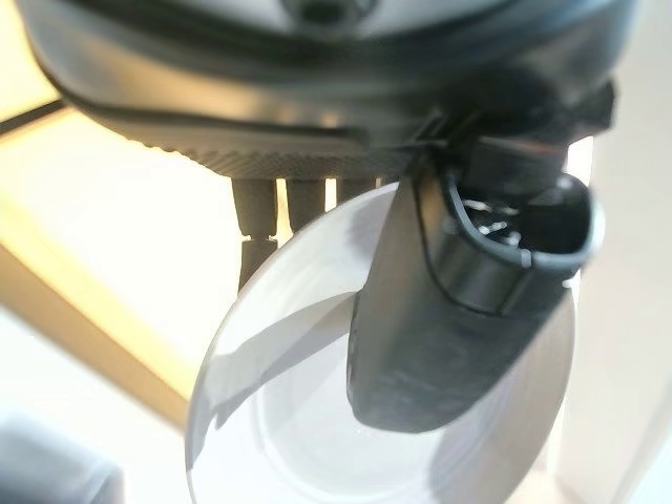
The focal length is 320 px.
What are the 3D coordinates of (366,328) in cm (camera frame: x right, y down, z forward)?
(0.3, 1.4, 7.0)

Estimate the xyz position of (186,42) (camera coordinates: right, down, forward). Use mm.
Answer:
(-21, -28, 40)

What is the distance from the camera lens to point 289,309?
0.102 m

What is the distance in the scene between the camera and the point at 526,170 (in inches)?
2.02

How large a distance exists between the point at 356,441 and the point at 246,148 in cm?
13.1

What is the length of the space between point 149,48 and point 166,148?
27 mm

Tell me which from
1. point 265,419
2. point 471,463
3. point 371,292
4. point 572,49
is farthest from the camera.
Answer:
point 471,463

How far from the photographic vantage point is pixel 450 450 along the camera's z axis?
167mm

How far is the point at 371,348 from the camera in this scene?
6.9 cm

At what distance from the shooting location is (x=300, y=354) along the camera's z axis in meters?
0.117

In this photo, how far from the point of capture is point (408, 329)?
59mm

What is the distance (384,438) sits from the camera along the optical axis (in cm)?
14.8

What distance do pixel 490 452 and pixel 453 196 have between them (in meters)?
0.171

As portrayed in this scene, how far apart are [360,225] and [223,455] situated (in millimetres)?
87

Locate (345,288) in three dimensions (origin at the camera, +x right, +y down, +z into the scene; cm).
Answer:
(-0.2, 0.8, 11.4)

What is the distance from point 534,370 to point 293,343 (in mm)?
120

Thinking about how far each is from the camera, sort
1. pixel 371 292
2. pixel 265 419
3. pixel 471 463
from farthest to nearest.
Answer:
pixel 471 463
pixel 265 419
pixel 371 292

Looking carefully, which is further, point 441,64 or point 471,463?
point 471,463

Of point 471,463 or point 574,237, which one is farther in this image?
point 471,463

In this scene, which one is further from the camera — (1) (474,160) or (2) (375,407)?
(2) (375,407)

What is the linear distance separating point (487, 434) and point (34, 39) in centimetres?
21.1

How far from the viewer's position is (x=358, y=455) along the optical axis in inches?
5.66

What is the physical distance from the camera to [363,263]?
11.2 centimetres
